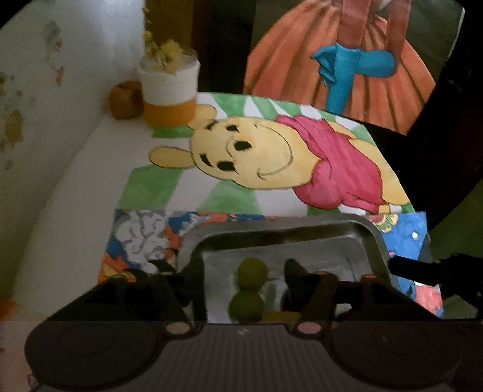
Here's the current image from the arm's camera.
> What's the actual width across the green round fruit near (252,270)?
[A] 4.0 inches
[B] 2.0 inches
[C] 1.0 inches
[D] 0.5 inches
C
> For the log: distance between the metal tray near (344,245) and the Pooh drawing near (331,168)?
[A] 3.1 inches
[B] 7.2 inches
[C] 4.7 inches
C
> Estimate the camera's range to the metal tray.
[A] 8.5 inches
[B] 18.4 inches
A
